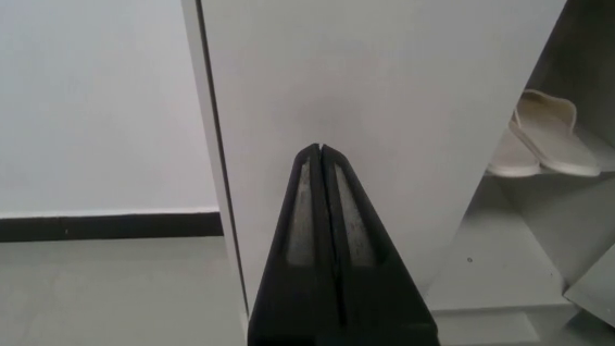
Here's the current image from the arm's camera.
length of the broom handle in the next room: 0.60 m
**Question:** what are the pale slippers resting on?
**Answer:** a shelf in the cabinet

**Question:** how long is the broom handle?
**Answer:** the broom handle is 0.60 m long.

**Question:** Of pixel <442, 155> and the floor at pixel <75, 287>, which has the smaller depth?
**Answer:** pixel <442, 155>

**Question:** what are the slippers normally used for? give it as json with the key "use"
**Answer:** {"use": "wearing on the feet"}

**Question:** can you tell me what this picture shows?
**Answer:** a dark gripper points at a plain white cabinet panel, with a pair of pale slippers on a shelf to the right and a white wall with a black baseboard to the left.

